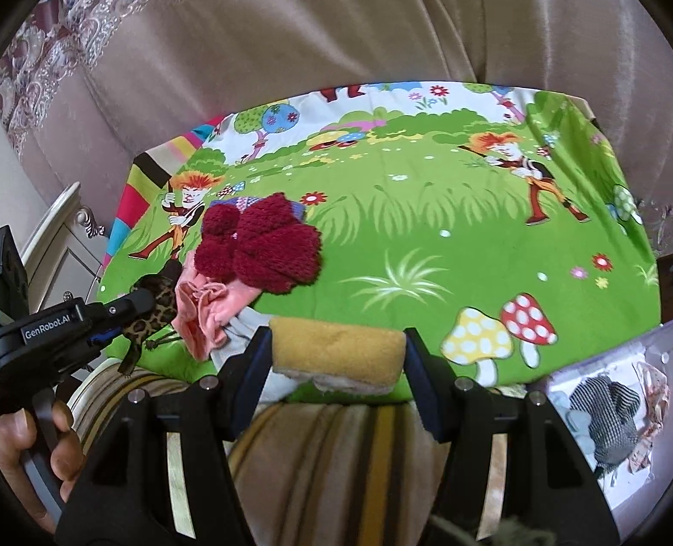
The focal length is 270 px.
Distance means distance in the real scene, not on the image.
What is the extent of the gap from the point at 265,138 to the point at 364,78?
0.28 metres

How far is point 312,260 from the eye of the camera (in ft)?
0.83

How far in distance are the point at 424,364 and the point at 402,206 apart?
258 mm

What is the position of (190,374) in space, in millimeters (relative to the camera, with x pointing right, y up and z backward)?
(-155, -110, -237)

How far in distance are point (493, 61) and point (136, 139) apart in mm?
898

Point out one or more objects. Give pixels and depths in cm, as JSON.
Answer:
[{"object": "cartoon-print cloth", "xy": [419, 218], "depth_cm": 29.5}]

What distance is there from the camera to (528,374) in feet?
0.54

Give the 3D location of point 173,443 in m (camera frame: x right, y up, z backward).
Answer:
(-0.120, -0.128, -0.139)

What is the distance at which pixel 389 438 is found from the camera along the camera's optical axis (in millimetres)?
133

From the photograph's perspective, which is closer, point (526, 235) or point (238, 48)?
point (526, 235)

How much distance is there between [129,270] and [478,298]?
48.2 centimetres

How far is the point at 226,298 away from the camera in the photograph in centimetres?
24.5

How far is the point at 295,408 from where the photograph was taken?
0.18 metres

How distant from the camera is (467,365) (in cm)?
18.6

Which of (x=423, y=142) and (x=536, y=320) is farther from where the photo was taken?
(x=423, y=142)

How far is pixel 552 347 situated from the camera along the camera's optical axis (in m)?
0.17

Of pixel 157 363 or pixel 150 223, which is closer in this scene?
pixel 157 363

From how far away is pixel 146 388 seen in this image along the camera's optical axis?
18.8 centimetres
